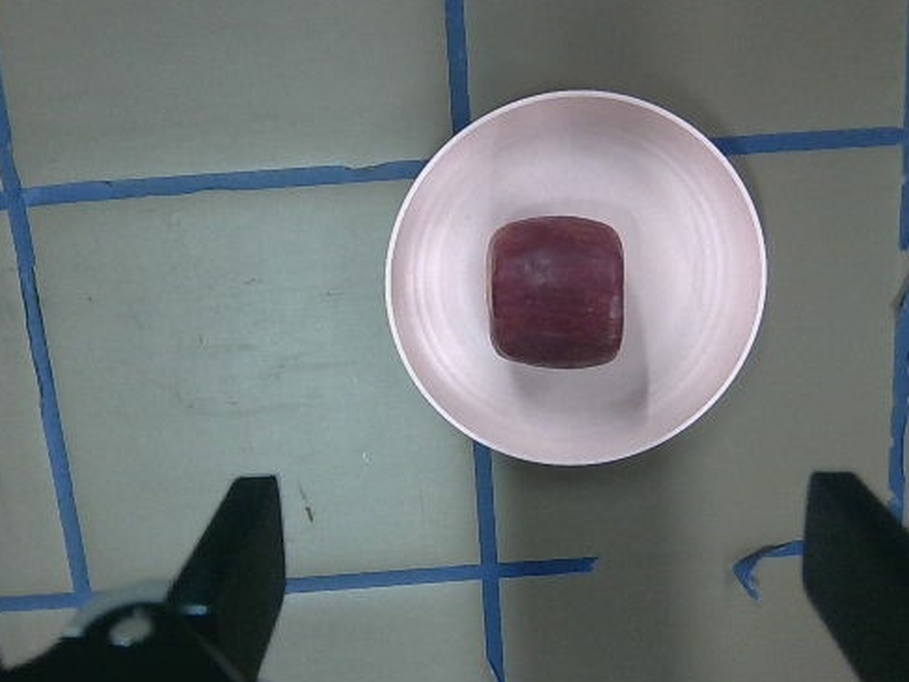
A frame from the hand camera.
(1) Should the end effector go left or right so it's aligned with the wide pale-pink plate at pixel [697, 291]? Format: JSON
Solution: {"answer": "right"}
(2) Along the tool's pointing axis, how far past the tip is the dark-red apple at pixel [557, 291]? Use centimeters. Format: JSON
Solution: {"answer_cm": 23.8}
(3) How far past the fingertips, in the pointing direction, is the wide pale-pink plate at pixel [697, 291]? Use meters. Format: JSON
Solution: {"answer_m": 0.313}
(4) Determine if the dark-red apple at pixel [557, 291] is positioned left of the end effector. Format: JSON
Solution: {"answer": false}
